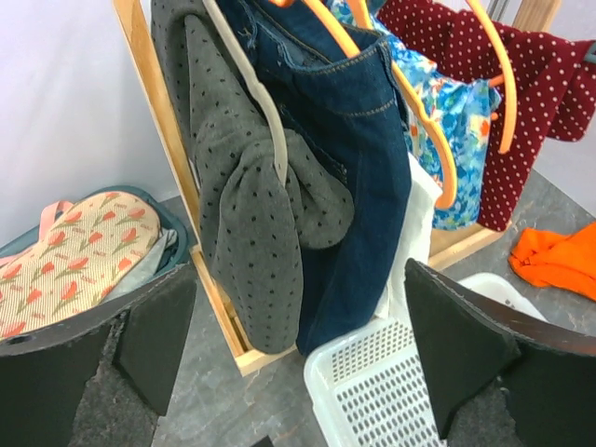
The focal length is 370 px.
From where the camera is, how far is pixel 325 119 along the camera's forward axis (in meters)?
0.282

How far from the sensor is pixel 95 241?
0.597 metres

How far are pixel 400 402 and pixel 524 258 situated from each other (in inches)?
14.53

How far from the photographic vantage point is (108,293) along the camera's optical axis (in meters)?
0.569

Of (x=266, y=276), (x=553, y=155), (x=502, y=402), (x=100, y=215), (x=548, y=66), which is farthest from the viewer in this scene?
(x=553, y=155)

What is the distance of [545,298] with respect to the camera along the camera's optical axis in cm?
65.8

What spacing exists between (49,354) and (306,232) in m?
0.261

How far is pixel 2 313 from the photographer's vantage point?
532 millimetres

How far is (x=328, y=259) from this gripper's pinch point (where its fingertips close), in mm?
259

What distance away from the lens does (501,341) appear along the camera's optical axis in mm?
77

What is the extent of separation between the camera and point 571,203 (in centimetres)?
80.3

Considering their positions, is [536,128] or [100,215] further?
[100,215]

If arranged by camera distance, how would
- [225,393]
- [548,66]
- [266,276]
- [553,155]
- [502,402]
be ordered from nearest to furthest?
1. [502,402]
2. [266,276]
3. [548,66]
4. [225,393]
5. [553,155]

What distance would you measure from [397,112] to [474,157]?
16.4 centimetres

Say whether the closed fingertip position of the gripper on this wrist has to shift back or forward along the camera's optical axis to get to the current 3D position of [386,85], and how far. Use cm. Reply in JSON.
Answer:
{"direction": "forward", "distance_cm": 9.3}

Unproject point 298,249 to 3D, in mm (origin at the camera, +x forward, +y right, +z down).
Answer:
(305, -4, 20)

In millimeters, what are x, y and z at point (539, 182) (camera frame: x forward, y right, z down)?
(843, 551, -100)

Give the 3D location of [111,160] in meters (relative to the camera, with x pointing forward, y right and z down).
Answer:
(0.684, -0.363, -0.121)

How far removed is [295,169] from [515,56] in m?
0.327

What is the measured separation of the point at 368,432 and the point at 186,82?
0.518 meters

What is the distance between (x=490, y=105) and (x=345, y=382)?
0.430 metres

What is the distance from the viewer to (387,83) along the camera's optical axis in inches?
9.63

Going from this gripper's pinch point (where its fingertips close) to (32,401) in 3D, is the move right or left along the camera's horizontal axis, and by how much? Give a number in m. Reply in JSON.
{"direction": "left", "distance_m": 0.044}

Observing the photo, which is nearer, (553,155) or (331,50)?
(331,50)

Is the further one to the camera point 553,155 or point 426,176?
point 553,155

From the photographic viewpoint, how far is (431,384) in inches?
4.68

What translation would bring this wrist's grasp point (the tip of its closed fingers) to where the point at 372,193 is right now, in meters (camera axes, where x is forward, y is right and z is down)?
(0.157, 0.059, -0.045)
